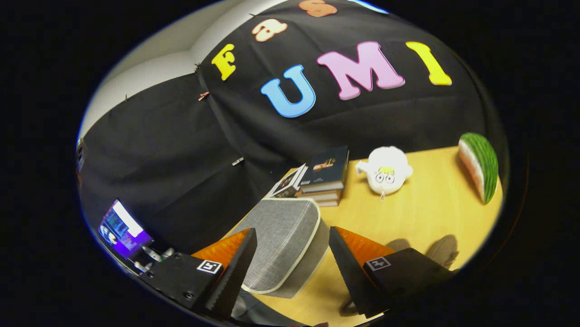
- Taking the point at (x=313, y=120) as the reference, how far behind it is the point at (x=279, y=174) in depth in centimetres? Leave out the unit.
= 34
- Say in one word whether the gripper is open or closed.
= Open
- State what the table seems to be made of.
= Light wood
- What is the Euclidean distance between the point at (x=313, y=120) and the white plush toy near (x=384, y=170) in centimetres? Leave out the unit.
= 54
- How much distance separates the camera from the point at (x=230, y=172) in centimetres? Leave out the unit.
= 111
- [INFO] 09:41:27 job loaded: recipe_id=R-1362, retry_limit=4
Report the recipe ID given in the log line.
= The recipe ID is R-1362.
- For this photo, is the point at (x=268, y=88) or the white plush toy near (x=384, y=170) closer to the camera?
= white plush toy near (x=384, y=170)
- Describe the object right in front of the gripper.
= A grey case with pale trim
